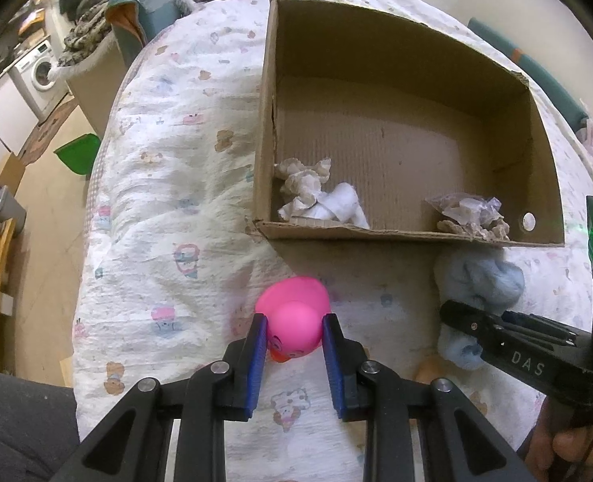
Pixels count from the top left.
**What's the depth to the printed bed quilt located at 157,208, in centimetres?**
19.7 centimetres, roughly.

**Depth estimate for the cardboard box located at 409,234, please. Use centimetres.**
11.3 centimetres or so.

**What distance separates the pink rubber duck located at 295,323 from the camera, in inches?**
Roughly 4.3 inches from the viewpoint.

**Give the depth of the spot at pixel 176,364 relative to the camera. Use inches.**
5.9 inches from the camera.

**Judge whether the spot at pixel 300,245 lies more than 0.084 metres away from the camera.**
yes

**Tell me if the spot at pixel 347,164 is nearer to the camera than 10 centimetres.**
no

